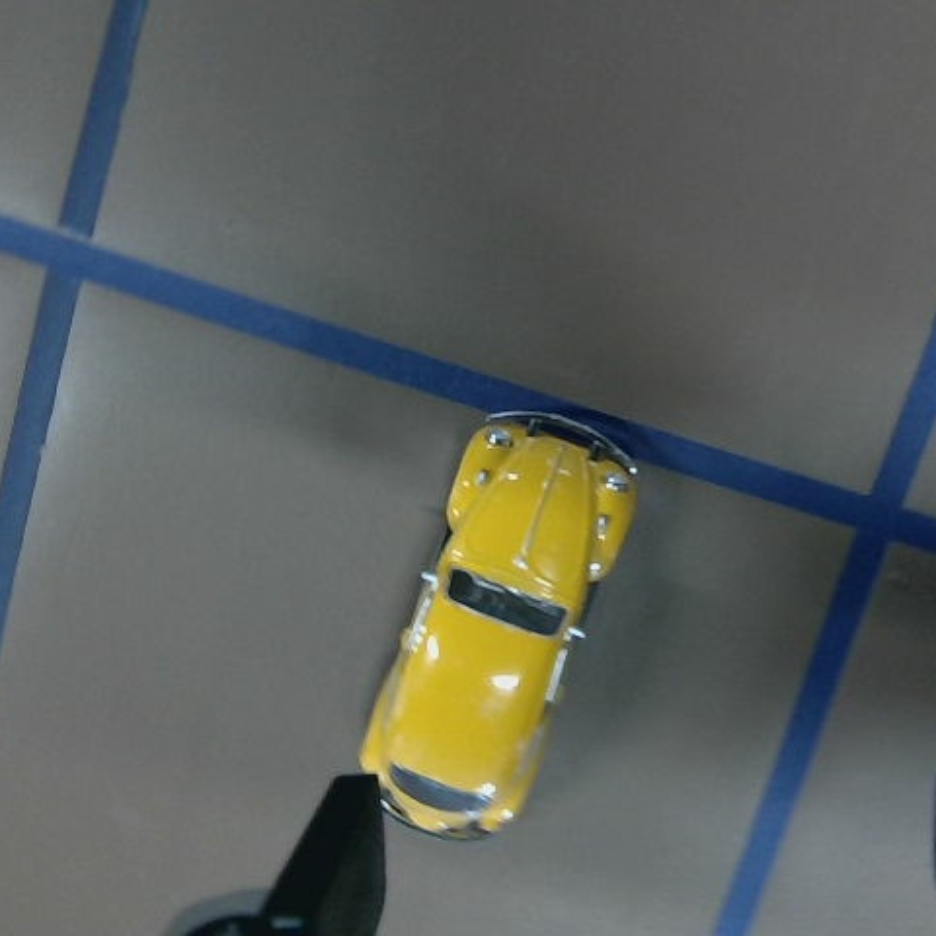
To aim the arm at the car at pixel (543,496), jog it two centimetres to the left and five centimetres up.
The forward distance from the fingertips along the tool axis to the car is six centimetres.
